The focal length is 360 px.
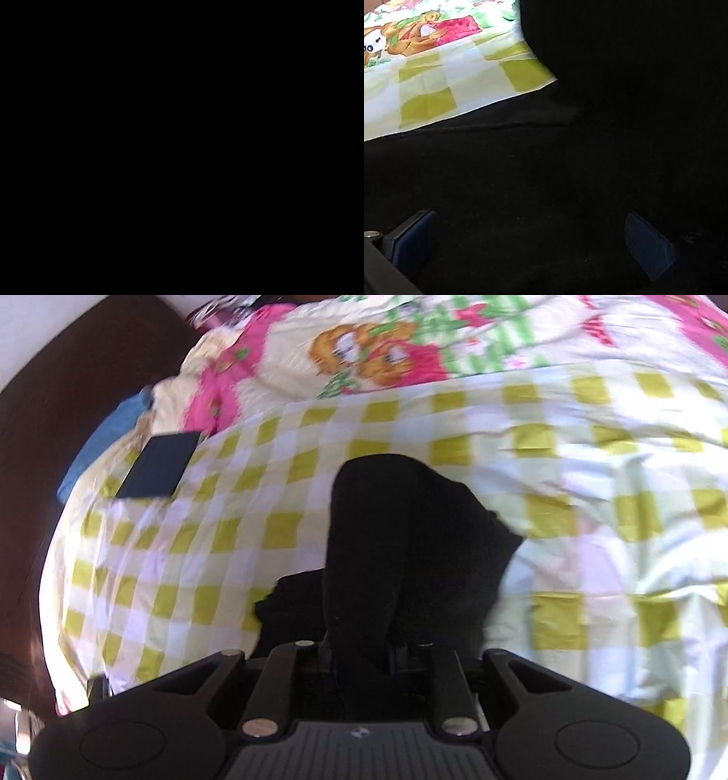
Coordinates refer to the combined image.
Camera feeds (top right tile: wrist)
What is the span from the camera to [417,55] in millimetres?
552

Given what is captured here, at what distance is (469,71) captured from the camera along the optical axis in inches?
14.10

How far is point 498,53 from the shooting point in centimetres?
44.7

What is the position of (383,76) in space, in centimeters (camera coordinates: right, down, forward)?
(-20.3, -8.7, 40.6)

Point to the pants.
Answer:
[693,40]

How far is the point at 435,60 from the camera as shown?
0.494 m

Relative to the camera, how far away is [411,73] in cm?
39.5

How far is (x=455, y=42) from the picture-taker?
1.821ft

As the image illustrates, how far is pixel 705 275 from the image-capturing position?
0.076m

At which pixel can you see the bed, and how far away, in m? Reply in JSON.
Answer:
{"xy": [432, 98], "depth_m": 0.330}

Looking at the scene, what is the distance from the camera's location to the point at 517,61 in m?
0.358
